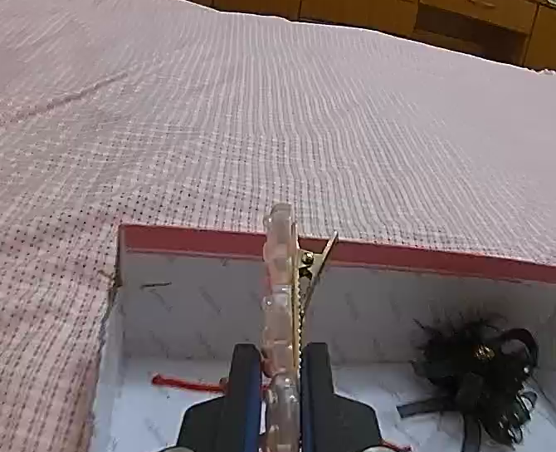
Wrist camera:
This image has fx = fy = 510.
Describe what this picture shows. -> A gripper with dark fingers holds a hair clip with a pale, beaded-looking top over an open box containing a fuzzy black hair accessory and a red cord-like item, all on a checked cloth.
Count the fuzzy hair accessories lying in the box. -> One
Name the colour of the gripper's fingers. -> Black or dark grey
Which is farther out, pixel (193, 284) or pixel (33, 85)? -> Pixel (33, 85)
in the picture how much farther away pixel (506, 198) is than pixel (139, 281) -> 270 mm
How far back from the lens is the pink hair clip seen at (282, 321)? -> 113 mm
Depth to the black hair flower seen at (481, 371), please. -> 259 mm
